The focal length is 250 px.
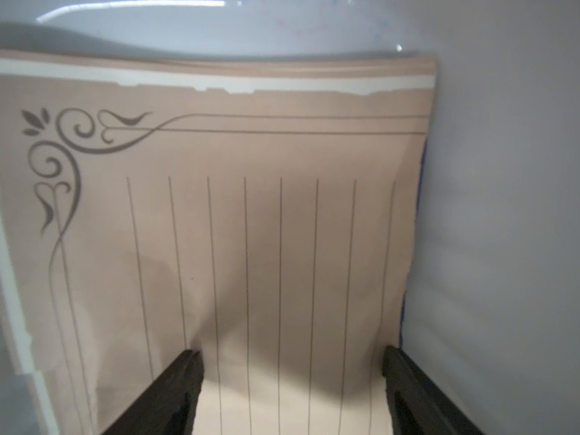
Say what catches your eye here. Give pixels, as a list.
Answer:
- box wall (527, 224)

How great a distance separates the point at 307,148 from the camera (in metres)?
0.081

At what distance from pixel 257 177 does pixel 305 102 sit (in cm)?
2.6

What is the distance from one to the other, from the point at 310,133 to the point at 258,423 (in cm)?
10.6

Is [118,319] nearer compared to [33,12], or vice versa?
[33,12]

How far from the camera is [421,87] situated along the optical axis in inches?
3.09

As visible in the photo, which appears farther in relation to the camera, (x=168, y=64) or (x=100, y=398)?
(x=100, y=398)

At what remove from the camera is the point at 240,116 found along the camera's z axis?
3.08 inches

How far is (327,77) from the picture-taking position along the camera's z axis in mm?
76

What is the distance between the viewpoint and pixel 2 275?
8.9 cm

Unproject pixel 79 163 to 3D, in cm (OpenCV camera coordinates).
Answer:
(-6.7, -1.6, 8.1)

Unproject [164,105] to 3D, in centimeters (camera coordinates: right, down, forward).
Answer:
(-3.9, -3.2, 7.7)

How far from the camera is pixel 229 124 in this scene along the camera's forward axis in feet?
0.258

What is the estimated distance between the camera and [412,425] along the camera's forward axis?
0.078 m

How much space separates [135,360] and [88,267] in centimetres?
3.8

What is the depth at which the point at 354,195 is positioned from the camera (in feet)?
0.279

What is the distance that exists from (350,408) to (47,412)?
0.398 ft
